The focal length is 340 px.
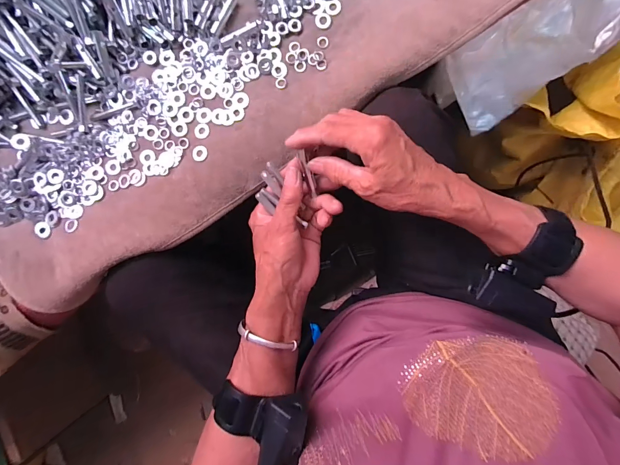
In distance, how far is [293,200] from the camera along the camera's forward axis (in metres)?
0.310

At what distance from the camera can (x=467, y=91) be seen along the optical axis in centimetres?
39.6

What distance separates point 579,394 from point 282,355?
234 millimetres

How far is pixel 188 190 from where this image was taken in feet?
1.193

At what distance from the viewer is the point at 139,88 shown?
363mm

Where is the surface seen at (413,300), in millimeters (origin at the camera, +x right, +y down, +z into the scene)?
(116, 76, 375)

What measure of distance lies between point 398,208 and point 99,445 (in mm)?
1020

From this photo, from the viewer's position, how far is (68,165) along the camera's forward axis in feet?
1.214

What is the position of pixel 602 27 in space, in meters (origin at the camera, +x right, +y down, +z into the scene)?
(0.355, -0.249, 0.399)

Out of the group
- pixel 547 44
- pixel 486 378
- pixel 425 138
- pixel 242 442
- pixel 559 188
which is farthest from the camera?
pixel 559 188

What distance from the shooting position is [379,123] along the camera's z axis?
26.4 centimetres

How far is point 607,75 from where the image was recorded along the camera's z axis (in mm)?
464

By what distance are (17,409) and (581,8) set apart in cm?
109.2

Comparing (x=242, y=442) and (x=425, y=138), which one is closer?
(x=242, y=442)

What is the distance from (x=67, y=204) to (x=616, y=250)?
20.46 inches

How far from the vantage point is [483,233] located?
0.909 ft

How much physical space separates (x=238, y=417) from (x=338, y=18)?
0.401 meters

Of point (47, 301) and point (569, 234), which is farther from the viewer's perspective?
point (47, 301)

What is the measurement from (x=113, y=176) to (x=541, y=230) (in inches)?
16.44

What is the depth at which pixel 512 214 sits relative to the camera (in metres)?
0.267

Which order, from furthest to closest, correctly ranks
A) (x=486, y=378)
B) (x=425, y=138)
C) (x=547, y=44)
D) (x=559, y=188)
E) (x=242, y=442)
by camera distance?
(x=559, y=188) → (x=547, y=44) → (x=425, y=138) → (x=242, y=442) → (x=486, y=378)

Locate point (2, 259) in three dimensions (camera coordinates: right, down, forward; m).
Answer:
(-0.337, 0.029, 0.374)

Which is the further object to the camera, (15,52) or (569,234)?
(15,52)
